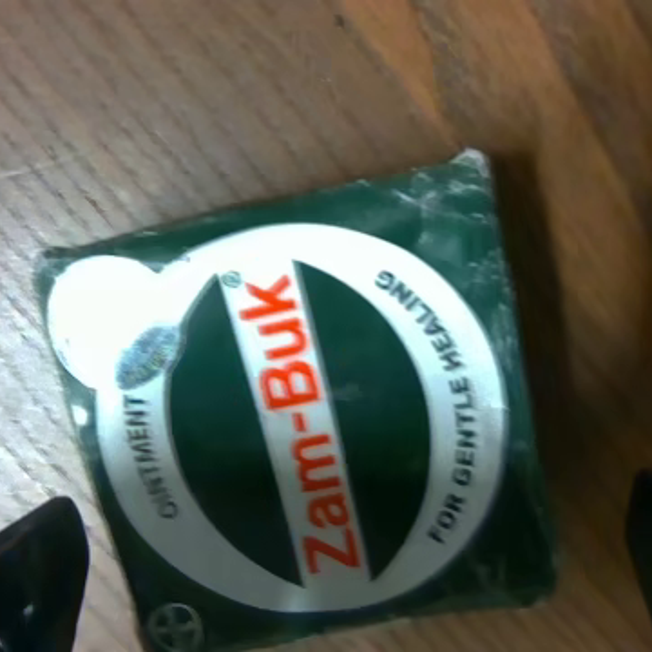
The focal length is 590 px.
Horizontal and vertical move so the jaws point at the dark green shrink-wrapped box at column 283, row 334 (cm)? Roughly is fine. left 1 centimetre, up 4 centimetres
